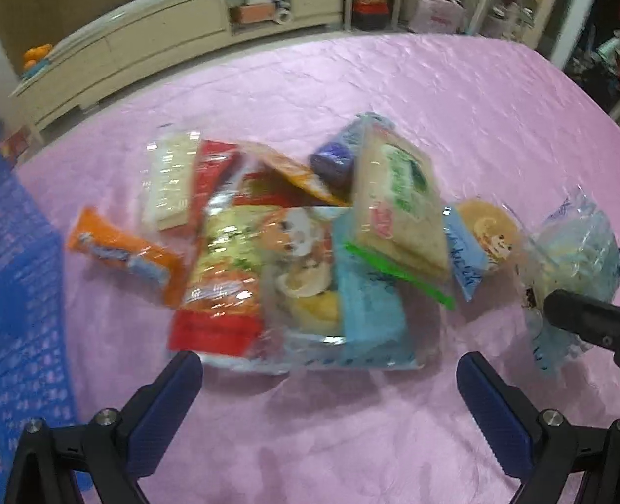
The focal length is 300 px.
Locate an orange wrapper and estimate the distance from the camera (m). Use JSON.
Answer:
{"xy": [125, 258], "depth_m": 0.174}

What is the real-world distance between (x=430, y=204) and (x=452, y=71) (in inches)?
10.79

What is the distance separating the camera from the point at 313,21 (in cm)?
119.8

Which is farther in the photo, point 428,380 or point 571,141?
point 571,141

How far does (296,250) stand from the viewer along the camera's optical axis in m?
0.16

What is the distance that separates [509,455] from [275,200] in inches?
7.49

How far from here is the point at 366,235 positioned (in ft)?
0.47

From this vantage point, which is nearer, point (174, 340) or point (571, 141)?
point (174, 340)

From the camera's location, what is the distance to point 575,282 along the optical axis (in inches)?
4.17

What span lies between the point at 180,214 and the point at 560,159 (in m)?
0.38

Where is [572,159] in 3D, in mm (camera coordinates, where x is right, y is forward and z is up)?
(305, 241, 114)

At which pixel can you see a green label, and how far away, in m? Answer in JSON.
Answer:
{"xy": [406, 171], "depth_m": 0.177}

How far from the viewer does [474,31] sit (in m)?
1.16

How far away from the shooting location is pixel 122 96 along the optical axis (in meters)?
1.07

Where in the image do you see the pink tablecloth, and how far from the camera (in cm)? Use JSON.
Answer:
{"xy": [372, 451], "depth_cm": 13.7}

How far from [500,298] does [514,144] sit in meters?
0.18

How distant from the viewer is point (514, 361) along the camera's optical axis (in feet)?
0.51

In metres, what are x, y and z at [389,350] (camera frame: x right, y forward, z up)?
(0.040, 0.142, -0.049)

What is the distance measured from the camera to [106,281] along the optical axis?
0.633 ft

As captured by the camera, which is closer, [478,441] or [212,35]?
[478,441]
